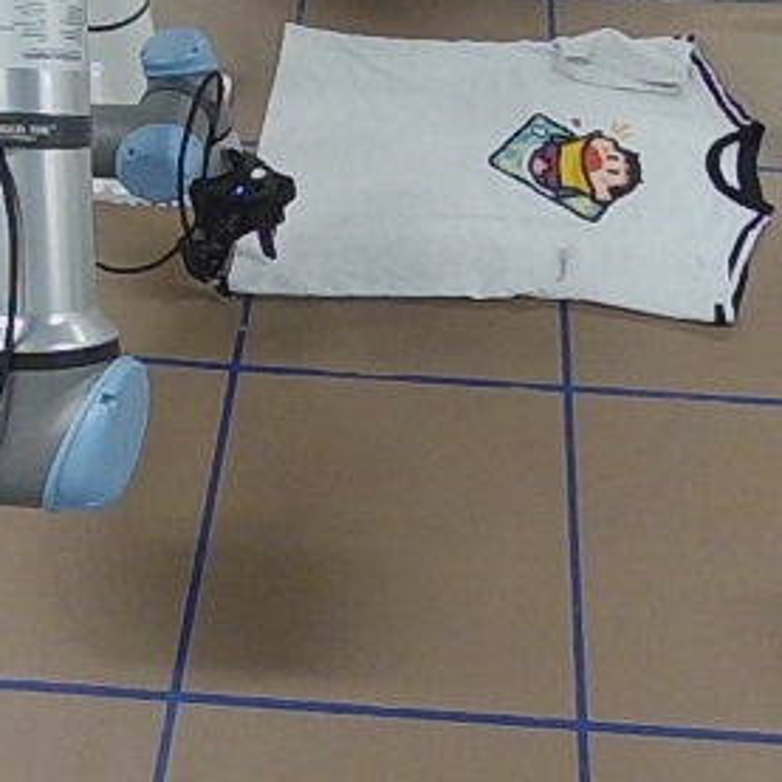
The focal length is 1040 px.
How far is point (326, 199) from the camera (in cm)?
142.5
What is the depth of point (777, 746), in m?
0.997
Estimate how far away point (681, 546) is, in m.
1.120
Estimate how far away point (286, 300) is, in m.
1.313
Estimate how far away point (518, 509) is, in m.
1.145
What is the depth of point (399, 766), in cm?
98.3
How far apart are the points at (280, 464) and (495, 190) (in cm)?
51.7
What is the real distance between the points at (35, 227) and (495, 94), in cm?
98.5
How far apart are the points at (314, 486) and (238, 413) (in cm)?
13.8
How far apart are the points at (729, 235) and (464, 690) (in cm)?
72.3
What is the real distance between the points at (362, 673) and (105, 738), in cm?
25.4
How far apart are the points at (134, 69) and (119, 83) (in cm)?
2.7
